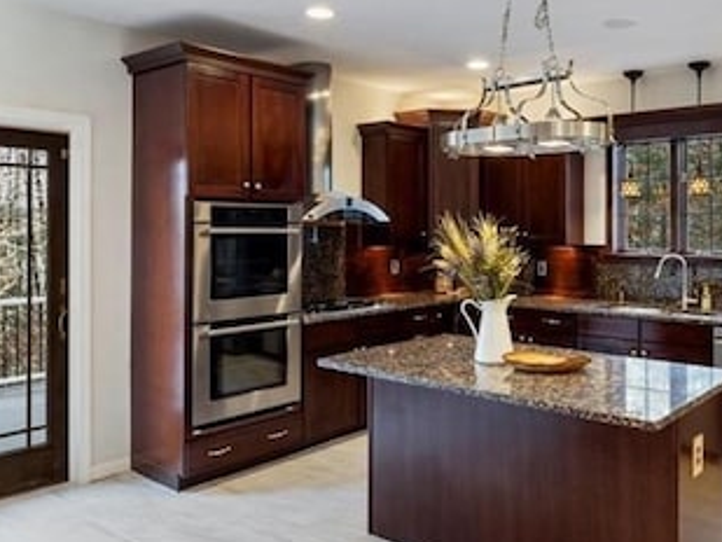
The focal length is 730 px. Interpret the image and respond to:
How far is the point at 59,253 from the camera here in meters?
4.50

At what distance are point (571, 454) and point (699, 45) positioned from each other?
324 centimetres

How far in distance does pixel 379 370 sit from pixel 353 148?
3.33m

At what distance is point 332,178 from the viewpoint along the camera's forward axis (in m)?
5.84

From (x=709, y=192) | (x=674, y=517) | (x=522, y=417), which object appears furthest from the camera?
(x=709, y=192)

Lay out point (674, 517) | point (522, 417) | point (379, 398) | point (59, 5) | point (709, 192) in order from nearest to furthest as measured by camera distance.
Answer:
point (674, 517) → point (522, 417) → point (379, 398) → point (59, 5) → point (709, 192)

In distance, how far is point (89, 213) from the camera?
451 cm

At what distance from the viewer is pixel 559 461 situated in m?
2.86

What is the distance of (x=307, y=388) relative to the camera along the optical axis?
4995 millimetres

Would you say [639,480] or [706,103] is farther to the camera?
[706,103]

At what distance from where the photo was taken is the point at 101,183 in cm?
457

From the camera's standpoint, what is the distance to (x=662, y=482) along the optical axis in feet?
8.31

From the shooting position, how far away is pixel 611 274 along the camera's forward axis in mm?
5862

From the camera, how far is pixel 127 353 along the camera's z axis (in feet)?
15.6

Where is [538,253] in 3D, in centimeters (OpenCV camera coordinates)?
(157, -15, 630)

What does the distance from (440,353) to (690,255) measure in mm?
2737

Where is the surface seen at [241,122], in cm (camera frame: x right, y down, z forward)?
(-69, -89, 448)

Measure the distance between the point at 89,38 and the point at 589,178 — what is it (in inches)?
146

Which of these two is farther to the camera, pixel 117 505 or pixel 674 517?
pixel 117 505

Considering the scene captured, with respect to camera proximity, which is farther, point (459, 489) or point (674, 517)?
point (459, 489)

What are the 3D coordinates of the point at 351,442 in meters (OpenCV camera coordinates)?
(-0.05, 1.21, 5.24)

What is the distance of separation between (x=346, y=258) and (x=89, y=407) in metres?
2.29

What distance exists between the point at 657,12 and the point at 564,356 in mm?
2126
